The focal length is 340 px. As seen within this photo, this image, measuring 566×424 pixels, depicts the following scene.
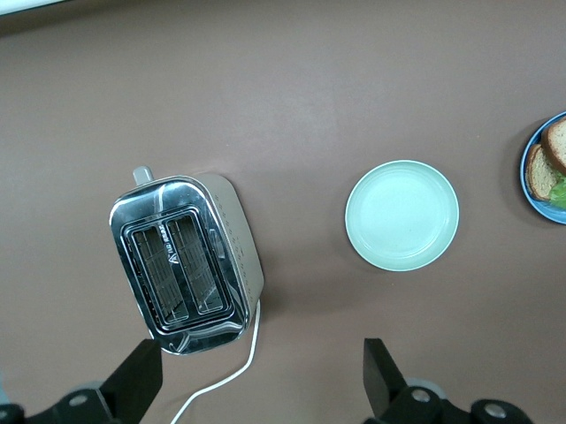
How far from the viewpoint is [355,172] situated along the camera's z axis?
61.9 centimetres

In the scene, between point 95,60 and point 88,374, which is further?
point 88,374

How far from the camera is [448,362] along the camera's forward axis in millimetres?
660

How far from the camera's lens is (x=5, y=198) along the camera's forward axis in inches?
26.14

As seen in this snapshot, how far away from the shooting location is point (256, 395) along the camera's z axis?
2.273ft

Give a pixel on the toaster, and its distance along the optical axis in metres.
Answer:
(187, 261), 0.480 metres

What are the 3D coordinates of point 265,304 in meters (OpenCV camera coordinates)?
(-0.039, 0.172, 0.664)

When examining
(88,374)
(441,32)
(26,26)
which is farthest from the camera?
(88,374)

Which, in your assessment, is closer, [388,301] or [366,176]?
[366,176]

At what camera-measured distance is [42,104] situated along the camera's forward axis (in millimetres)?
634

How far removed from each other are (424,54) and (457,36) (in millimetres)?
61

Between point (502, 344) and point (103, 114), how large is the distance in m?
0.868

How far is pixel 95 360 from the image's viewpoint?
0.703 m

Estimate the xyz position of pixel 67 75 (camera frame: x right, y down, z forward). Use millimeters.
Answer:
(-401, -258, 624)

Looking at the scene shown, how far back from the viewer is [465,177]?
0.609 metres

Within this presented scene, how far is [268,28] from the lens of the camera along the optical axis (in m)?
0.592

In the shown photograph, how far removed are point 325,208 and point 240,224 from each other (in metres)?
0.165

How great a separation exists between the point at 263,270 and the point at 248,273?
0.123 metres
